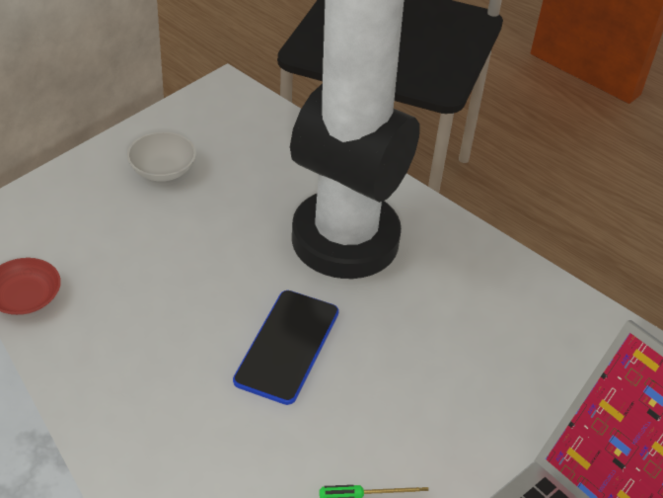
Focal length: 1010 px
Range to the bowl at (x=22, y=286)? Tell me briefly.
Somewhere near 122.2 centimeters.
distance from camera to the phone at (x=286, y=347)? Tell me briefly.
Depth: 117.6 centimeters.
How far does the spot at pixel (x=197, y=472) lie from the point of view of this shot? Tell me briefly.
Close to 105.9 centimeters.
Which is nearer to the camera, would you say: the spot at pixel (x=300, y=89) or the spot at pixel (x=580, y=480)? Tell me briefly.
Going with the spot at pixel (x=580, y=480).
What depth does the camera see the screwdriver at (x=360, y=491) at? Tell me briefly.
That's 104.1 centimeters.
Any idea how far the spot at pixel (x=146, y=342) is from the screwdriver at (x=360, y=491)? Tell me briefly.
It comes to 31.6 centimeters.
